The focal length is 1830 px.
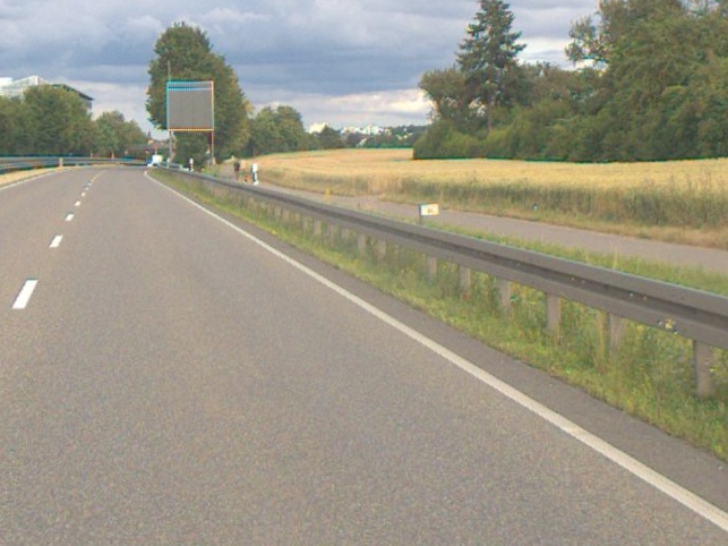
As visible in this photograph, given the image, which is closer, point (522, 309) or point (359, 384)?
point (359, 384)

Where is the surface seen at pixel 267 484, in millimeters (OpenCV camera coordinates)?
(-454, 936, 8619)

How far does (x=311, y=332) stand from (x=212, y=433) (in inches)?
232

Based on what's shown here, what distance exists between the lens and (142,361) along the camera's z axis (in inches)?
540

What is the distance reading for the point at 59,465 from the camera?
9.07m

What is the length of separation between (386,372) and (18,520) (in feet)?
19.0

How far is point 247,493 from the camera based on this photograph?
842cm

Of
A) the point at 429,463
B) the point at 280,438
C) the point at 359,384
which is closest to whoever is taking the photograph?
the point at 429,463

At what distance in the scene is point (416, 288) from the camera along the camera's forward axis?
67.5ft

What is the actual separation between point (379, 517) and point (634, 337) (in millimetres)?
6290

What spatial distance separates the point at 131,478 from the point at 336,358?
543 cm

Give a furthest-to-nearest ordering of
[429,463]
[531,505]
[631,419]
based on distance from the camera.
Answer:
1. [631,419]
2. [429,463]
3. [531,505]

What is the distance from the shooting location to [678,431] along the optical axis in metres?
10.6

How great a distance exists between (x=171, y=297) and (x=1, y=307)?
223 cm

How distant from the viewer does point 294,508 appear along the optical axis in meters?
8.09

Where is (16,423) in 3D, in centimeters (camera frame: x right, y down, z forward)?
(-200, 83, 1043)

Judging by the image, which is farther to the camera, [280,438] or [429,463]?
[280,438]

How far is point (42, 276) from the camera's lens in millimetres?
22813

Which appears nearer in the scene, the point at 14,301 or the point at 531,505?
the point at 531,505

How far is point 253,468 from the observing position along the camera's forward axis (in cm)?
913

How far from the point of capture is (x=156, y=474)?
8697 mm

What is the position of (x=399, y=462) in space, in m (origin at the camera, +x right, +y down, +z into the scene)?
(0.17, 0.90, 9.31)

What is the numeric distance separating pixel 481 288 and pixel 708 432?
30.5 ft
